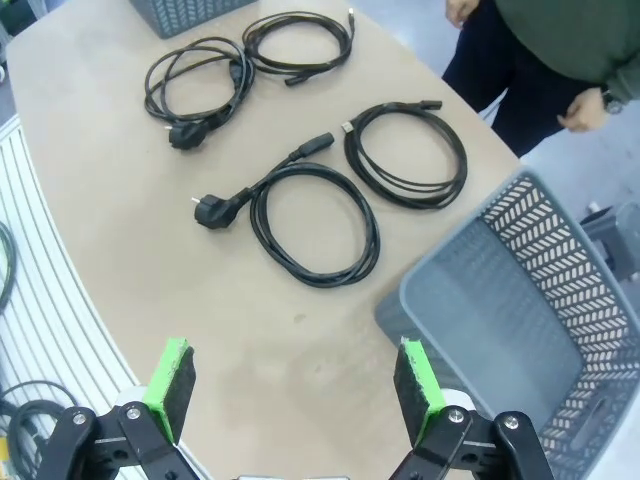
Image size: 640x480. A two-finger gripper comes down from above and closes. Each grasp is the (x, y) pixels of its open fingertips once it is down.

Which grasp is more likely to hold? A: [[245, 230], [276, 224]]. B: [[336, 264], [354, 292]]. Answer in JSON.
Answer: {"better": "A", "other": "blocked"}

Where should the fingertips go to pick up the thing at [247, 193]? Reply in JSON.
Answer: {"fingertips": [[251, 238], [276, 223]]}

